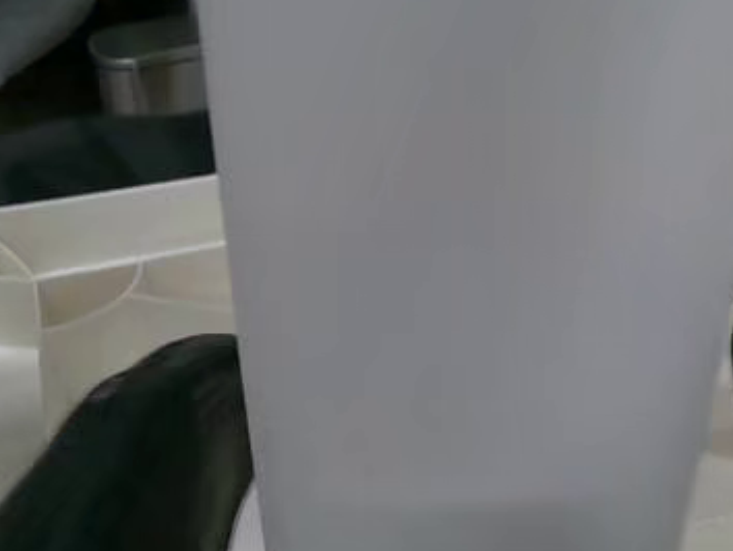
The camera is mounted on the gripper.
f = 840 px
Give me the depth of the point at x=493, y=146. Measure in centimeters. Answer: 6.2
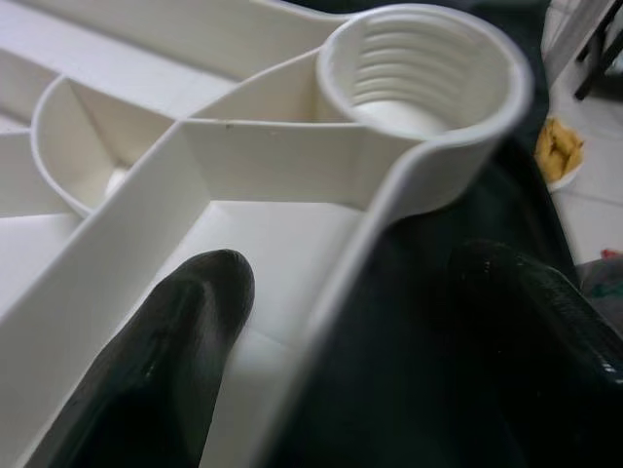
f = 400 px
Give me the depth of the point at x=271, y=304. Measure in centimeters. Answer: 10.8
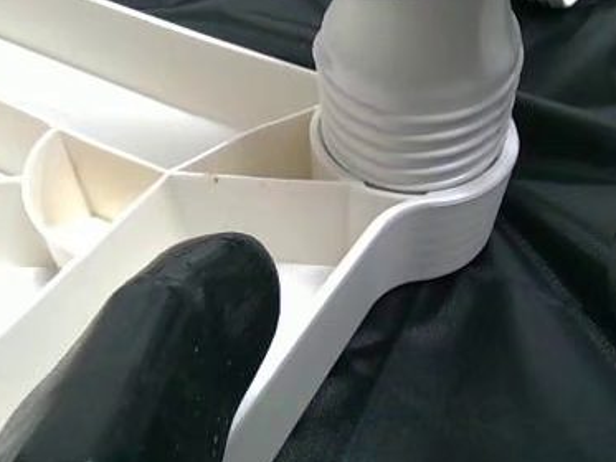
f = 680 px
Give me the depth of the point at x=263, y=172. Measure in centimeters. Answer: 19.2
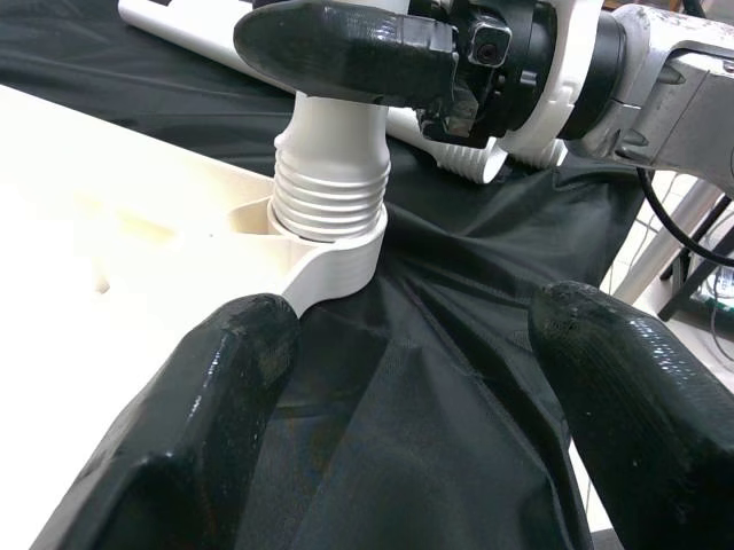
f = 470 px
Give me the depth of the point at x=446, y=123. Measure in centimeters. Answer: 16.1
